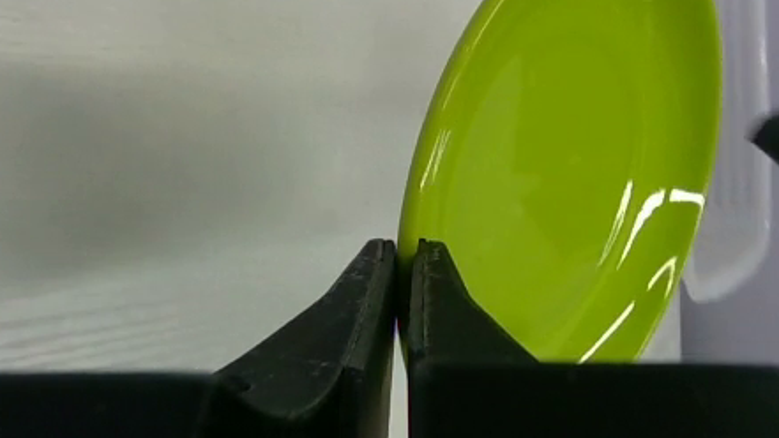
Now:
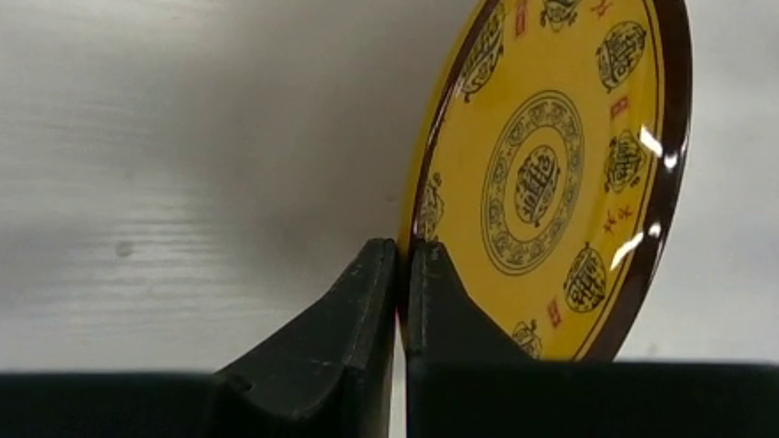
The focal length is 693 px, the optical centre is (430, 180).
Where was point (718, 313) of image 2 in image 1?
hidden
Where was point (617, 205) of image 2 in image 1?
hidden
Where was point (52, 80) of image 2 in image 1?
out of view
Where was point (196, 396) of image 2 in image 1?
on the gripper
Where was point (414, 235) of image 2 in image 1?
on the gripper
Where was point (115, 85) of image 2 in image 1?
out of view
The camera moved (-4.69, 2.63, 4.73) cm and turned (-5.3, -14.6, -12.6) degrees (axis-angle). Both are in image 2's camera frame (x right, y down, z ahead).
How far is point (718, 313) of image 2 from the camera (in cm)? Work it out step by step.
Same point in image 1: hidden, so can't triangulate
Depth by eye ≈ 38.6 cm
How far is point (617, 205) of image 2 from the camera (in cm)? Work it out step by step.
Same point in image 1: hidden, so can't triangulate
Depth by eye ≈ 22.8 cm
